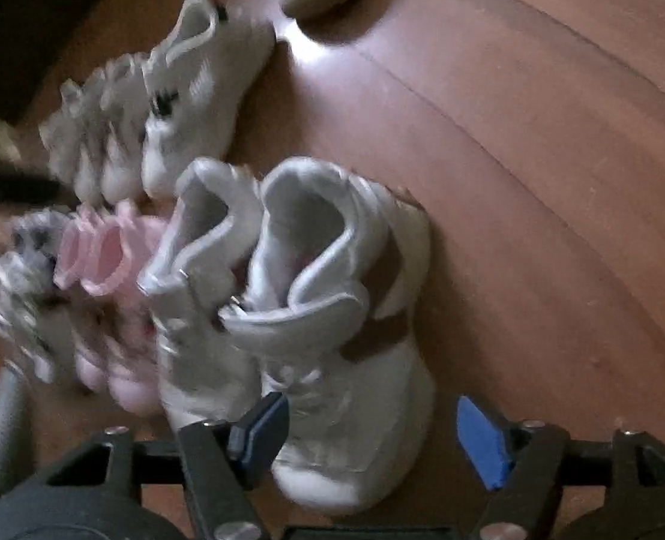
Give me the difference in range between point [466, 111] and point [596, 368], the first being farther. Report lengths in millimeters.
=> 54 mm.
I need to know if point [598, 24] is closer than 360 mm to the camera. Write 1 for yes and 0 for no.
=> 1
Need depth of point [239, 386] from the camera. Report lengths in millimeters.
=> 206 mm.
Between point [342, 256] and point [123, 2], which is further from where the shot was taken?
=> Point [123, 2].
